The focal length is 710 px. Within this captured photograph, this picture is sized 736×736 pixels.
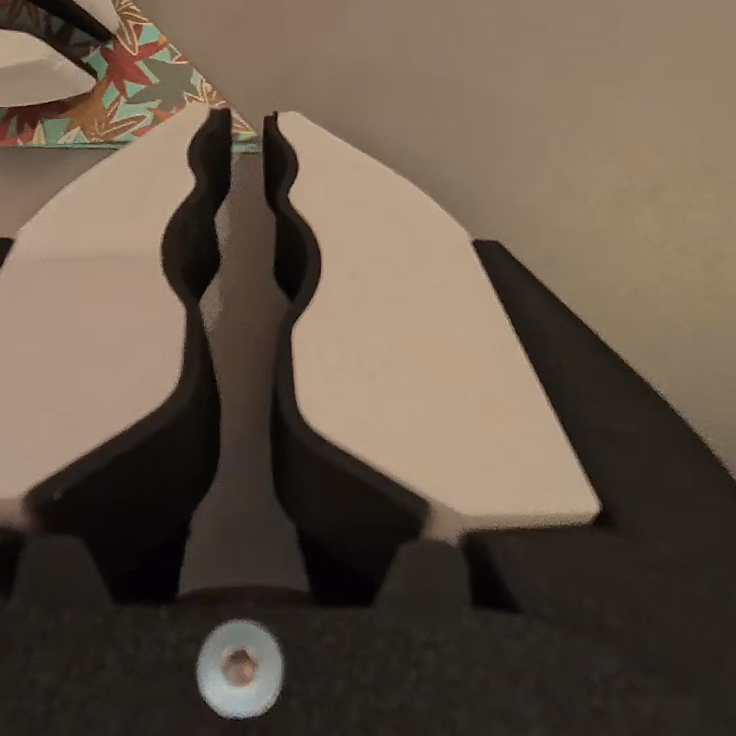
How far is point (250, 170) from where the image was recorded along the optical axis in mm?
155

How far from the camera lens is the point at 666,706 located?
0.060m

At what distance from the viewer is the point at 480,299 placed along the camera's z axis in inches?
3.51

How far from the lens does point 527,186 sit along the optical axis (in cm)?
15.4

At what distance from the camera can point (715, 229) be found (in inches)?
6.05

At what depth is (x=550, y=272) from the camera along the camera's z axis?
0.155 metres

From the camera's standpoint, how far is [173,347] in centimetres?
7.7

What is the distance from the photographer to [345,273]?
3.51 inches
